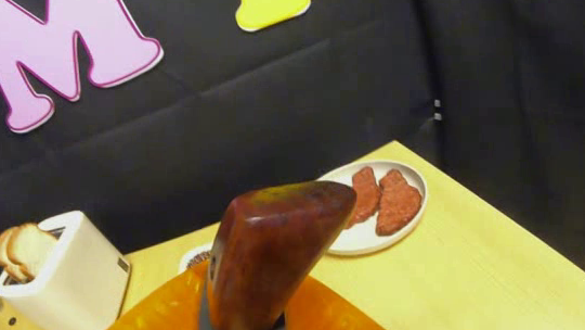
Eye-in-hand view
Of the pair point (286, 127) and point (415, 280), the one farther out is point (286, 127).
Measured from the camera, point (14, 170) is 54 cm away.
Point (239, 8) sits 59 cm from the camera.
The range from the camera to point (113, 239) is 68 cm.
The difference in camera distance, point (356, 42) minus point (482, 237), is 32 cm.
